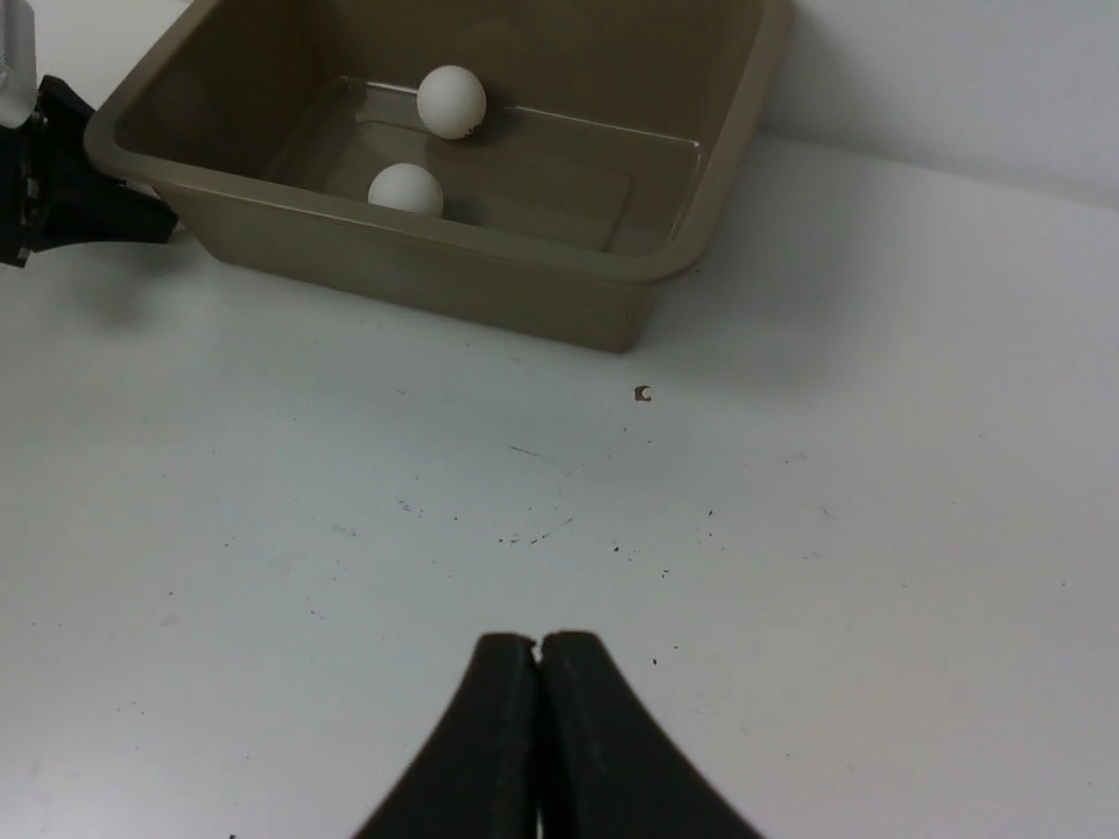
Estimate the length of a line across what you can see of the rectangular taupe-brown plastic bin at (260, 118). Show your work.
Actual span ~ 28.4 cm
Edges: (115, 175), (732, 175)
Span in pixels = 732 - 115 = 617 px
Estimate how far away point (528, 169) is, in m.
0.609
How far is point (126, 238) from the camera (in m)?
0.551
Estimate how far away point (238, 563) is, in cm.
47.2
